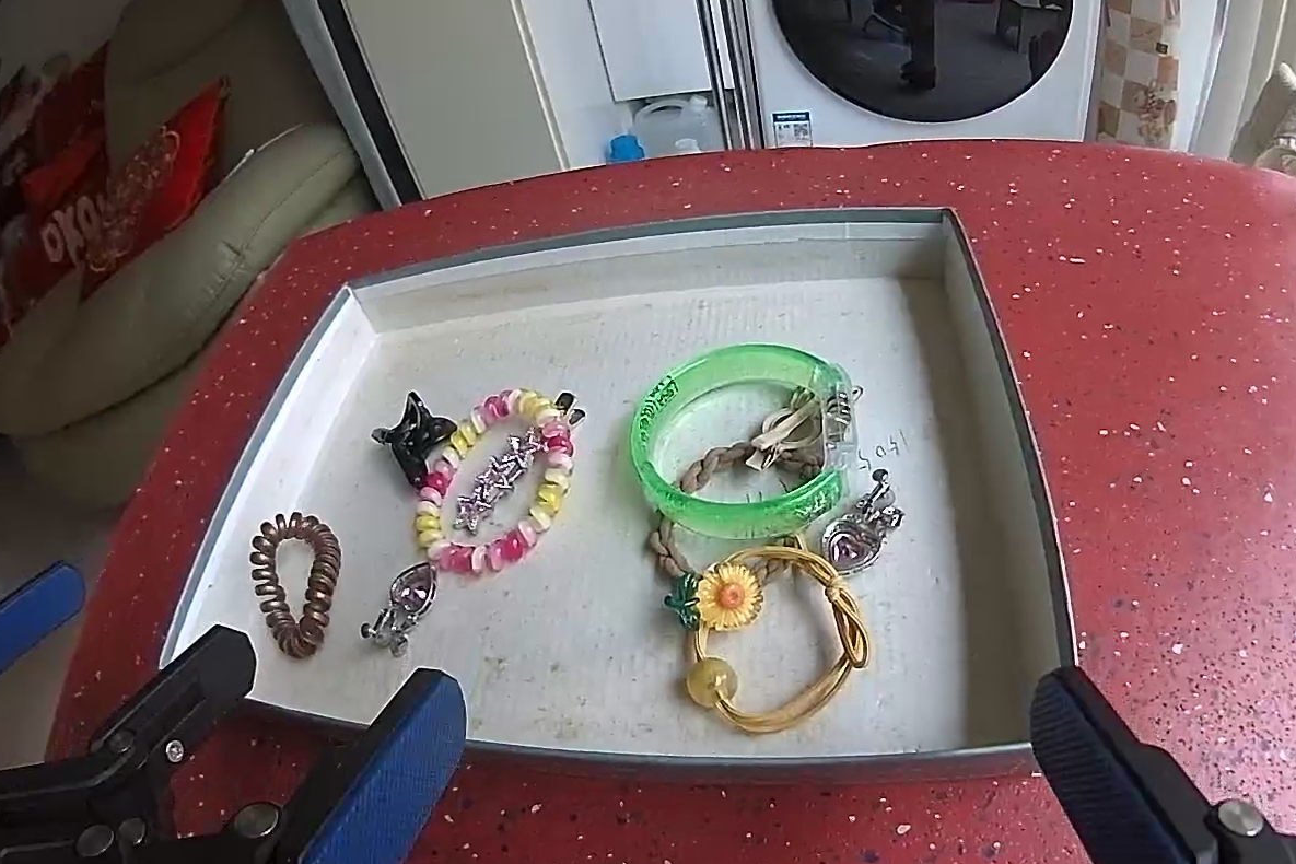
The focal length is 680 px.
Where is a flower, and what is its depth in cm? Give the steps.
Location: (730, 594)
Edge pixels: (728, 562), (728, 629)
Span in the image = 629 - 562 = 67 px
True span ≈ 1.9 cm
Depth = focal length * true span / span in the image = 680 * 1.9 / 67 = 19.3 cm
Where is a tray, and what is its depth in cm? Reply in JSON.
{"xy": [565, 653], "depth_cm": 19.4}
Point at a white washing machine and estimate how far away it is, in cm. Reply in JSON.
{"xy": [918, 1], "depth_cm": 84.7}
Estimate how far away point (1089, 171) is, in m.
0.32
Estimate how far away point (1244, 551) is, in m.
0.18
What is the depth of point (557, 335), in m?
0.28
